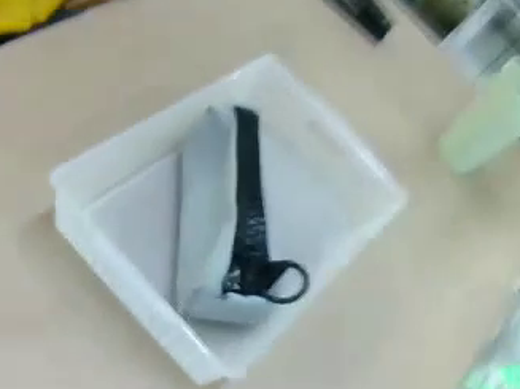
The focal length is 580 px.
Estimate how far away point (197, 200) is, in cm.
50.9
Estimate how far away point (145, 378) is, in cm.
46.1
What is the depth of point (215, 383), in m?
0.48
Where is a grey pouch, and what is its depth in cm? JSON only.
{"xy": [226, 273], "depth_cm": 44.8}
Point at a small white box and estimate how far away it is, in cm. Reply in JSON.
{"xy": [333, 197], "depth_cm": 62.2}
